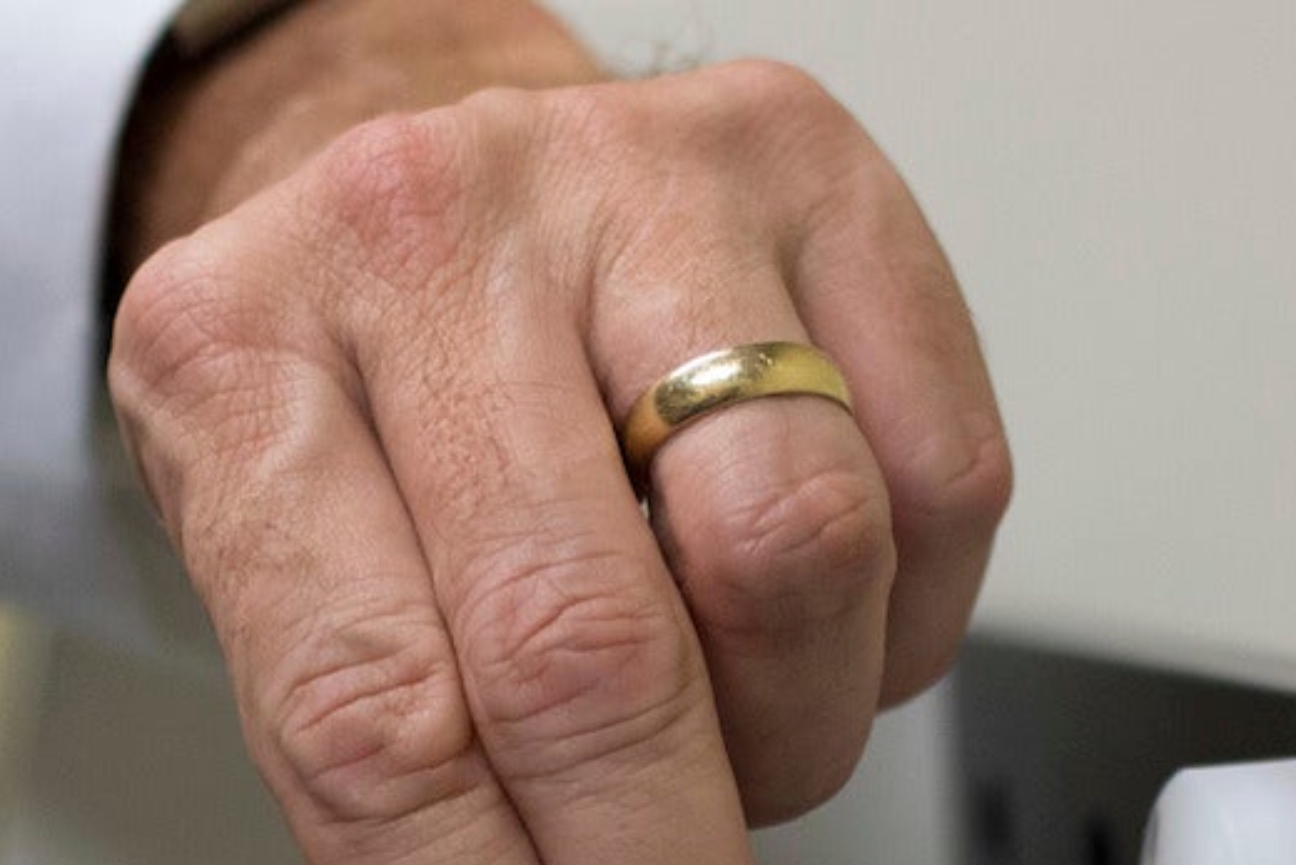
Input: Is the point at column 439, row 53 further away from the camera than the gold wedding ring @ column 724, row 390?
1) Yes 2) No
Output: 1)
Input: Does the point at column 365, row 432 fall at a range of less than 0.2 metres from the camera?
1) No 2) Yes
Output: 1)
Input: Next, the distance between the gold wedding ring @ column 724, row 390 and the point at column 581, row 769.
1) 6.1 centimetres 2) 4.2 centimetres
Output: 2)
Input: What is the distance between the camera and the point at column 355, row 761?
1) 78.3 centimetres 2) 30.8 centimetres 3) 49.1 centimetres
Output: 2)
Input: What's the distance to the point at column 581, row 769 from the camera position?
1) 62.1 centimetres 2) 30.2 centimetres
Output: 2)
